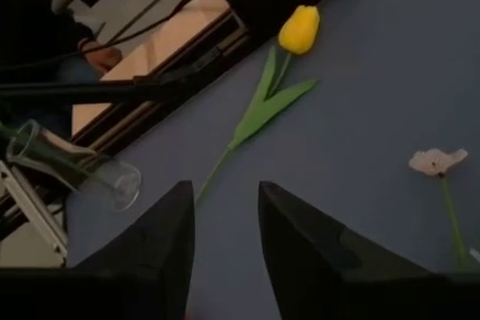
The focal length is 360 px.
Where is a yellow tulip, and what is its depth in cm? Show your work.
Position in the image: (299, 29)
Opposite edges: (289, 51), (312, 6)
Span in the image = √((312 - 289)² + (51 - 6)²) = 51 px
Physical span ≈ 4.5 cm
Depth = focal length · physical span / span in the image = 360 · 4.5 / 51 = 31.8 cm
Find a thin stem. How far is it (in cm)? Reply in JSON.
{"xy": [444, 180], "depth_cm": 23.7}
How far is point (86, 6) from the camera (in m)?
0.772
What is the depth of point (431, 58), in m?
0.279
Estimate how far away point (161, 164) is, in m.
0.419
